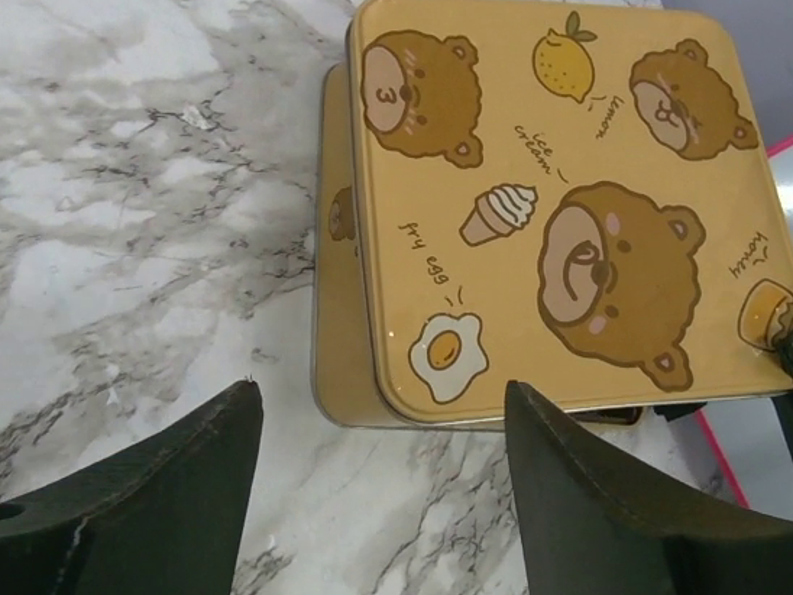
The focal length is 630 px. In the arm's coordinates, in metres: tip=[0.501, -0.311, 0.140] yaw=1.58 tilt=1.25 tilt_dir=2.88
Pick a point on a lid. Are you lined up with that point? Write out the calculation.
Lid: at (582, 271)
Spot straight below the gripper: (186, 433)
Error right in the picture ~ 0.112 m
Error up in the picture ~ 0.063 m
Picture right, in the arm's axes = (cos(yaw), sin(yaw)) = (cos(1.58), sin(1.58)) = (-0.009, 1.000)
Picture up, in the arm's axes = (-sin(yaw), cos(yaw)) = (-1.000, -0.009)
Move = error right * picture right + error up * picture up = 0.112 * (-0.009, 1.000) + 0.063 * (-1.000, -0.009) = (-0.064, 0.111) m
Target = tip + move = (0.501, -0.311) + (-0.064, 0.111) = (0.437, -0.200) m
Length of the move = sqrt((-0.064)**2 + 0.111**2) = 0.128 m
Lined up (within 0.02 m)? 0.128 >= 0.02, so no
